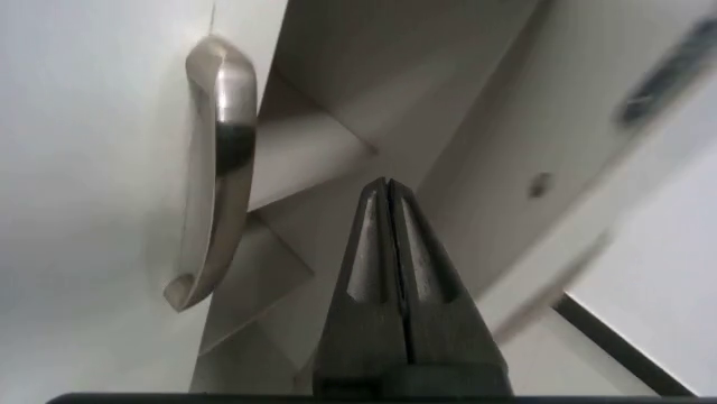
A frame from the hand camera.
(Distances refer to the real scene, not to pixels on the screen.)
The distance separating the spot at pixel 340,25 and the spot at pixel 374,144 is roughly 11.5 centimetres.
From the lens, the spot at pixel 388,55 is about 32.6 centimetres away.
Between the spot at pixel 40,226 and the spot at pixel 322,35, the one closer to the camera is the spot at pixel 40,226.
In this photo, of the spot at pixel 43,110 and the spot at pixel 374,144, the one closer to the camera is the spot at pixel 43,110.
The photo places the spot at pixel 95,30 at a depth of 9.4 centimetres.
The estimated depth of the spot at pixel 340,25 from the camera is 33.8 centimetres.
The estimated distance from the spot at pixel 95,30 to the spot at pixel 43,110 is 2.5 centimetres.
